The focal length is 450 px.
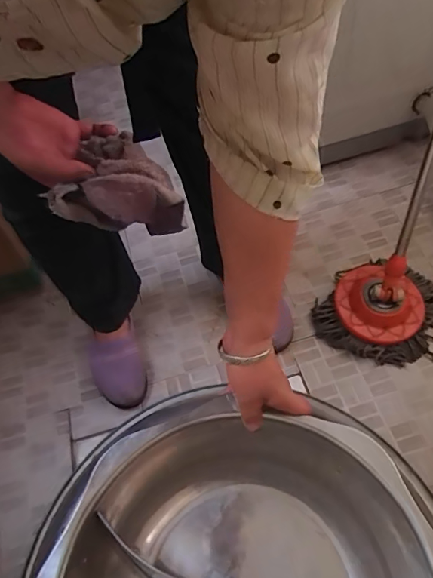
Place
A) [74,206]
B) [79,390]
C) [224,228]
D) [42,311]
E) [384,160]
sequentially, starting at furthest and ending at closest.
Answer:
[384,160], [42,311], [79,390], [74,206], [224,228]

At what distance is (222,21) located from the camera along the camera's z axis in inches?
10.25

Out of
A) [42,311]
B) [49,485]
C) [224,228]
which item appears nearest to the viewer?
[224,228]

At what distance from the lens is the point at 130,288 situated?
0.823m

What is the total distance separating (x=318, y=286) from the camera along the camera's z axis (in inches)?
36.55

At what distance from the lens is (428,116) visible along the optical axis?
1.015m

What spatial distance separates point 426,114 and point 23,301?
0.998m

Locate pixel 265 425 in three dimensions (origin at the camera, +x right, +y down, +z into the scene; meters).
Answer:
(0.057, 0.160, 0.521)

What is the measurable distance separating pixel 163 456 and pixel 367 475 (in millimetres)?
227

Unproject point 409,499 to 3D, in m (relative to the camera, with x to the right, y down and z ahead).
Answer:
(0.196, 0.214, 0.452)

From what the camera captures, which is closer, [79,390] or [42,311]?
[79,390]

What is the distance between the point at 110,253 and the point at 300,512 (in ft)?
1.629

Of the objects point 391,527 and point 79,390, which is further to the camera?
point 79,390

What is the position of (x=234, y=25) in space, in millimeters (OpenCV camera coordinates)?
(10, -152, 257)

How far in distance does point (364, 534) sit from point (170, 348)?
50.7 centimetres

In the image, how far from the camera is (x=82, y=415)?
81.9 cm

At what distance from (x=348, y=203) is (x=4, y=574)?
0.972 meters

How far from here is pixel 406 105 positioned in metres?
1.034

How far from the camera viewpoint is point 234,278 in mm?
441

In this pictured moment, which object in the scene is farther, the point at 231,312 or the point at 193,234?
the point at 193,234

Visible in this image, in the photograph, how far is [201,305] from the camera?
0.944m

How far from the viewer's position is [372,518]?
0.469m

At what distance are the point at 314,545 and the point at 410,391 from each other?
365 mm
